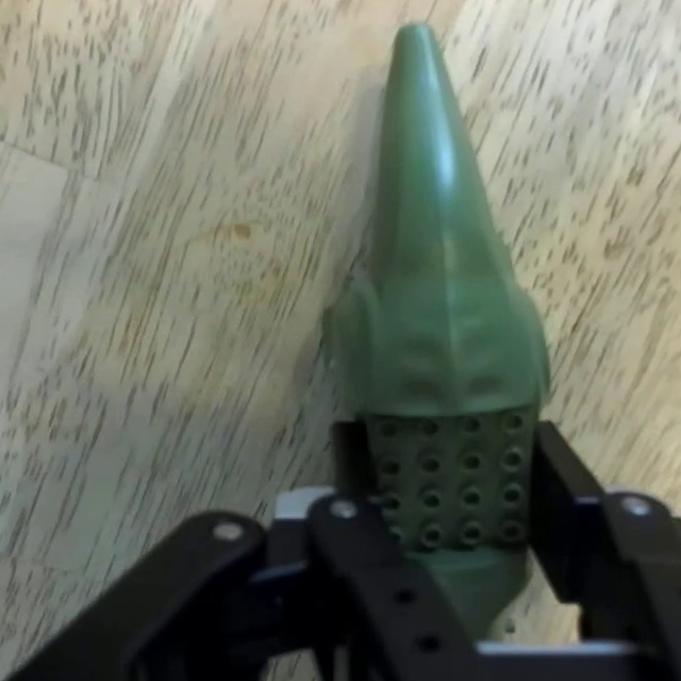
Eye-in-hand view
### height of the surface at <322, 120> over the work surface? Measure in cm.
0.0 centimeters.

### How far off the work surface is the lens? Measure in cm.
19.5 centimeters.

